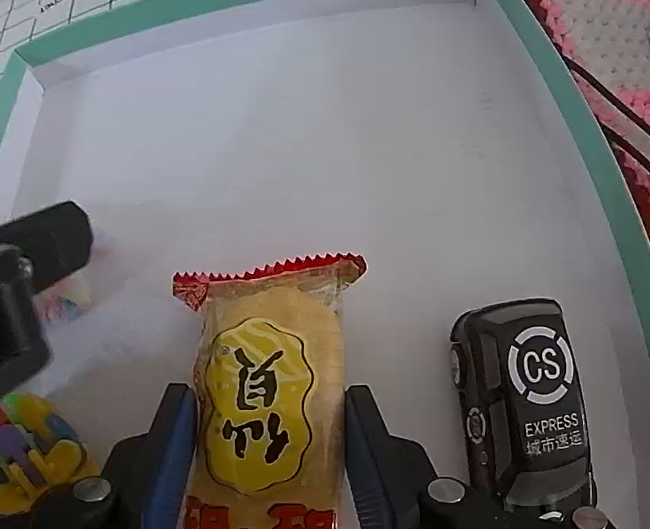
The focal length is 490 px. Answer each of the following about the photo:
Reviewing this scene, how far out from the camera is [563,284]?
0.478ft

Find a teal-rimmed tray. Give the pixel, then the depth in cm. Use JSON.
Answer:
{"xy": [597, 184], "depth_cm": 13.8}

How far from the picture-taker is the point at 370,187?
166 millimetres

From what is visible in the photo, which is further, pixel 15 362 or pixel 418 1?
pixel 418 1

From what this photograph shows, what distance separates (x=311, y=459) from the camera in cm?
10.6

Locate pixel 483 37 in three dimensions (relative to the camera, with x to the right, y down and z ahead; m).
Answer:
(0.072, -0.098, 0.192)

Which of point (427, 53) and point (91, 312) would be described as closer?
point (91, 312)

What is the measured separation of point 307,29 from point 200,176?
0.087 meters

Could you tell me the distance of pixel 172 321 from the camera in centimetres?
15.2

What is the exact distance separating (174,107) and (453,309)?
0.449ft

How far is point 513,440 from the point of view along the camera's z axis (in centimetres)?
10.3

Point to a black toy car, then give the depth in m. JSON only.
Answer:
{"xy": [521, 400], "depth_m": 0.105}

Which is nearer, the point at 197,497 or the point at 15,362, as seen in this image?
the point at 15,362

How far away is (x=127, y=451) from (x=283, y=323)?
0.050 meters

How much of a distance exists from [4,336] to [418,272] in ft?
0.392

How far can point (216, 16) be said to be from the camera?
20.0 centimetres

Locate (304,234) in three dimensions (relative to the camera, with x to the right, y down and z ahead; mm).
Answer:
(-7, -10, 161)

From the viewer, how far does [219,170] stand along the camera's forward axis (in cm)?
17.5

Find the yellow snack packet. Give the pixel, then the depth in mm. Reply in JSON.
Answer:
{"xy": [267, 448], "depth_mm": 107}

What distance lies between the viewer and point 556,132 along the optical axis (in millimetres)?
160
